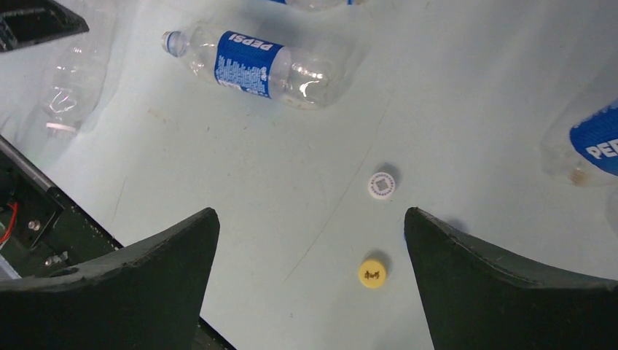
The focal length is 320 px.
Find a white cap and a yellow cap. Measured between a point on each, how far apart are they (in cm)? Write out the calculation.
White cap: at (380, 186), depth ≈ 34.5 cm
Yellow cap: at (372, 270), depth ≈ 33.3 cm
Difference across the image ≈ 9.0 cm
Depth difference = 34.5 - 33.3 = 1.2 cm
Total distance = √(difference across the image² + depth difference²) = √(9.0² + 1.2²) = 9.1 cm
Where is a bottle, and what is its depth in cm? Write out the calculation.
Position in the image: (273, 71)
Edges: (242, 91), (258, 39)
Span in the image = √((258 - 242)² + (91 - 39)²) = 54 px
True span ≈ 6.0 cm
Depth = focal length × true span / span in the image = 320 × 6.0 / 54 = 35.6 cm
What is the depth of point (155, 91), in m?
0.43
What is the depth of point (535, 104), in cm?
33.5
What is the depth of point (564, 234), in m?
0.31
